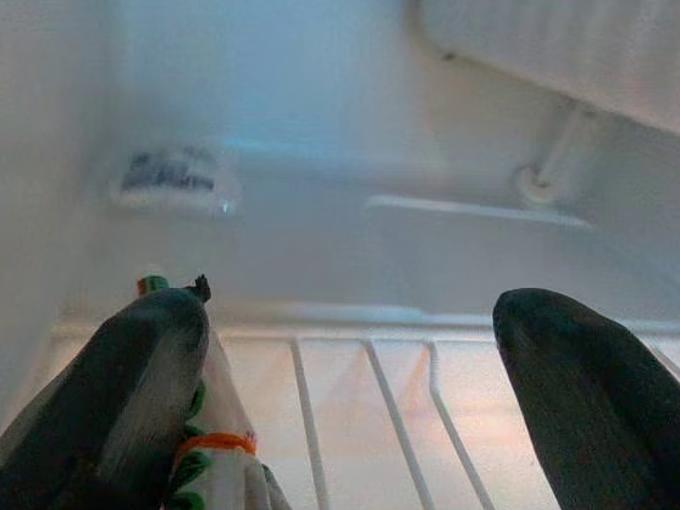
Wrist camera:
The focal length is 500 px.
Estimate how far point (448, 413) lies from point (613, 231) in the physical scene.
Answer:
about 0.216 m
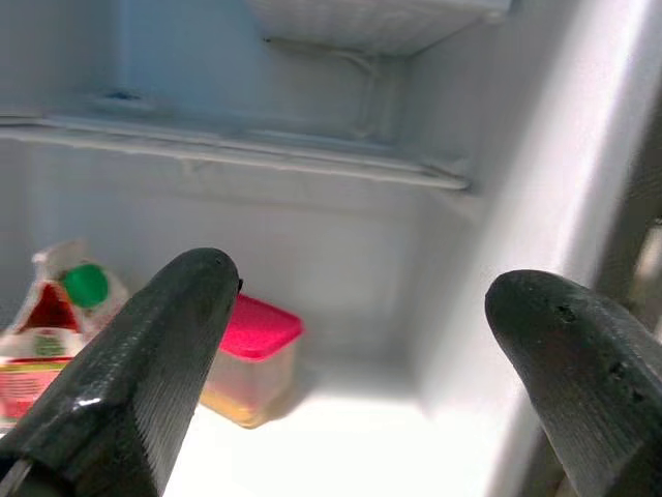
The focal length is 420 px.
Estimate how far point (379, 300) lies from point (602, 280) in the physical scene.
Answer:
about 0.230 m
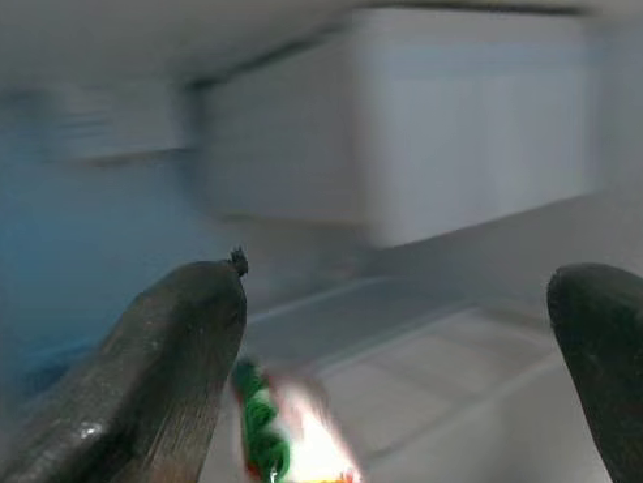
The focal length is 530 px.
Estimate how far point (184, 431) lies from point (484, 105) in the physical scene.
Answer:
about 0.239 m
